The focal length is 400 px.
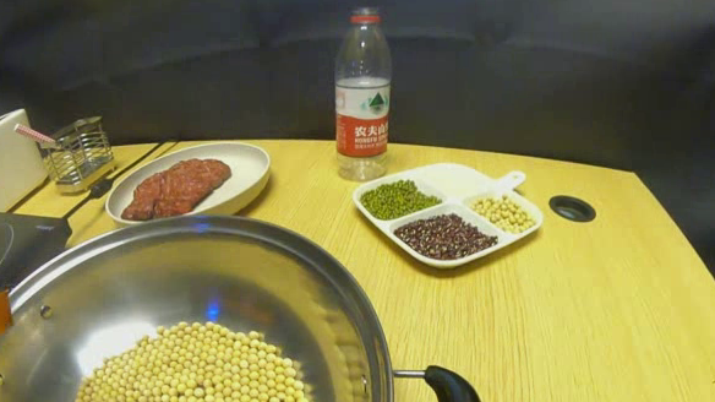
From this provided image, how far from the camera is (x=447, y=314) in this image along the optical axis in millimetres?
264

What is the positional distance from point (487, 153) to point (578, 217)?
0.635 ft

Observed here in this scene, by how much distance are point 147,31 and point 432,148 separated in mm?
535

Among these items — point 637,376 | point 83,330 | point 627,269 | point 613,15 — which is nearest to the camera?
point 637,376

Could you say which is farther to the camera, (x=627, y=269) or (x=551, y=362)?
(x=627, y=269)

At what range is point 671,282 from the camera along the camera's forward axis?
0.270 meters

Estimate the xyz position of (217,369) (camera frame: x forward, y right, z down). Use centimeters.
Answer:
(21.1, -9.0, 11.3)

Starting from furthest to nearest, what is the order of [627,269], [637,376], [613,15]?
[613,15] → [627,269] → [637,376]

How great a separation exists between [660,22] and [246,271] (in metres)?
0.587

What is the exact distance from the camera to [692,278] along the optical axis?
10.70 inches

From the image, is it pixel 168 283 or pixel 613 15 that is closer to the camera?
pixel 168 283

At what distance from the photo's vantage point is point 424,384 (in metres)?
0.208

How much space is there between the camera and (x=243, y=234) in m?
0.239

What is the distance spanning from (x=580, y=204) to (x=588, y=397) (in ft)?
0.932

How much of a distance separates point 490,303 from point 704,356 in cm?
18.9

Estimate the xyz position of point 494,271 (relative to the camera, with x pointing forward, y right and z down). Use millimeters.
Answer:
(304, 112, 64)

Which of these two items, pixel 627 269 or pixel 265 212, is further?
pixel 265 212

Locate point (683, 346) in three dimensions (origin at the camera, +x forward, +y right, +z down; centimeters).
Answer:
(20.3, 24.9, 11.4)

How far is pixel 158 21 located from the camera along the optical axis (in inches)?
21.18

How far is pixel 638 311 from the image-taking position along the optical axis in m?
0.244

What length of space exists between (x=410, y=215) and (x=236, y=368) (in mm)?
219

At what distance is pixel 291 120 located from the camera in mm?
596

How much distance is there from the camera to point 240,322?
240mm
